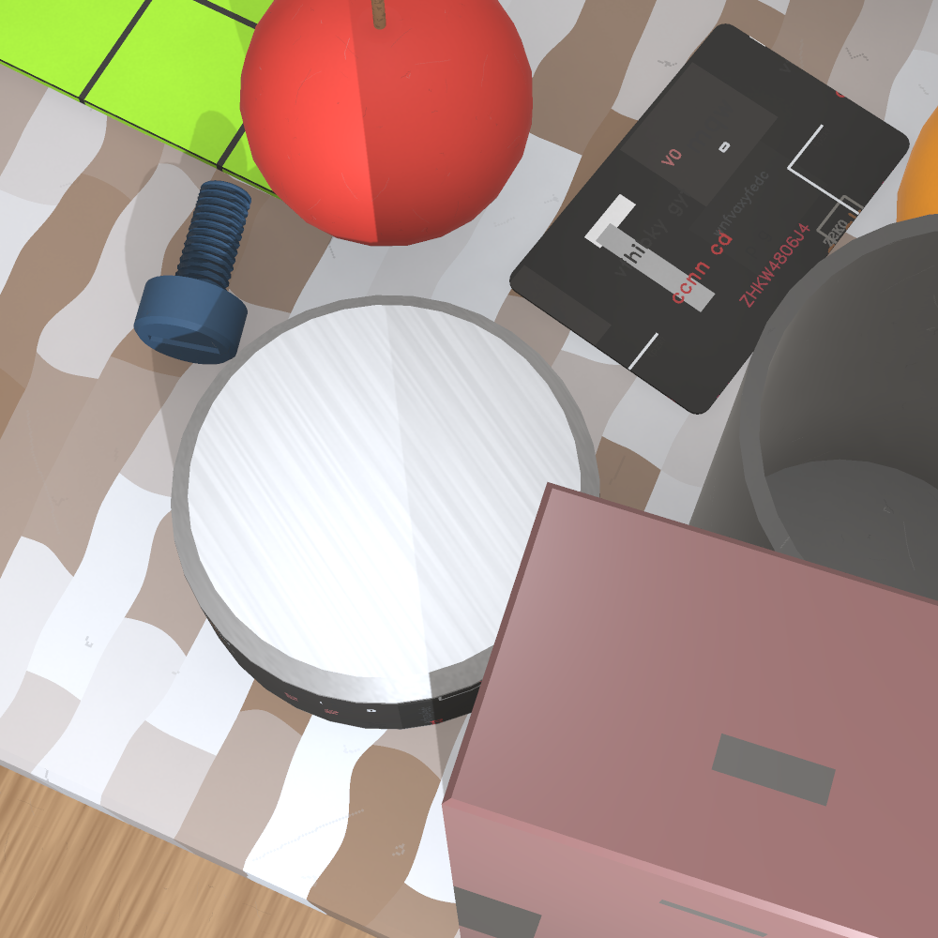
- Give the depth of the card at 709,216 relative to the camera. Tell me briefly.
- Its depth is about 40.6 cm.
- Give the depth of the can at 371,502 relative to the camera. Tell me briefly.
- Its depth is about 34.8 cm.
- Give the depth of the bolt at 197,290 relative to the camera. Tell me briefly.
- Its depth is about 37.7 cm.
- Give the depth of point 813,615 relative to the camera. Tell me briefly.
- Its depth is about 18.9 cm.
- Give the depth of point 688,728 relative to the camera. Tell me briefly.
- Its depth is about 18.6 cm.
